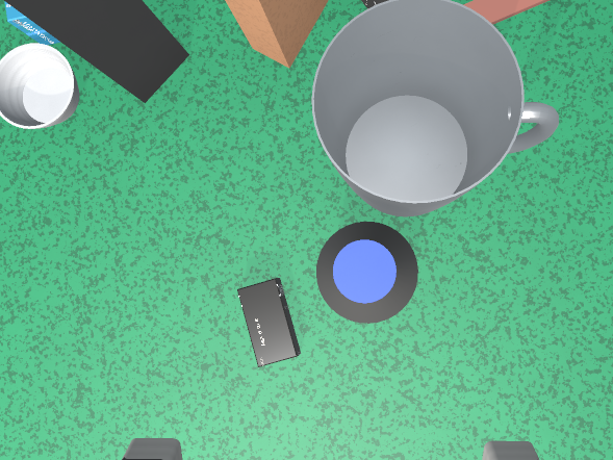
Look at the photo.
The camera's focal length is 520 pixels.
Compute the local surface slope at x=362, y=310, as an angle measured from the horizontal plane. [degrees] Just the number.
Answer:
57
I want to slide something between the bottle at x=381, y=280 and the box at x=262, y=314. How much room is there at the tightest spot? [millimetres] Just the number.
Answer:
34
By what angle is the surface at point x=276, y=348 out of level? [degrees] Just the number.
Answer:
0
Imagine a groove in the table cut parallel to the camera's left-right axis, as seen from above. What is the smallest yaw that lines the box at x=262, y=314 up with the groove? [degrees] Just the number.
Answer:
74
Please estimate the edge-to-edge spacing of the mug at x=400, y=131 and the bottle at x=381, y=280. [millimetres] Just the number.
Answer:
9
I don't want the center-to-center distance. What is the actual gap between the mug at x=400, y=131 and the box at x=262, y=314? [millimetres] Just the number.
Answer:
78
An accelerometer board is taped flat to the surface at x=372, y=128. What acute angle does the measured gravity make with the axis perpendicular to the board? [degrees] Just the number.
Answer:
0
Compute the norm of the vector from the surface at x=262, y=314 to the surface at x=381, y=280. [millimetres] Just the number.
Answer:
128
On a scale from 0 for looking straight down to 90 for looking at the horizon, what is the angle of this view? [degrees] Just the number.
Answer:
10
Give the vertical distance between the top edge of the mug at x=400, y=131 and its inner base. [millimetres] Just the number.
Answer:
113
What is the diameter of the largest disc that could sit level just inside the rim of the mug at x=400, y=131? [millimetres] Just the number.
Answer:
97
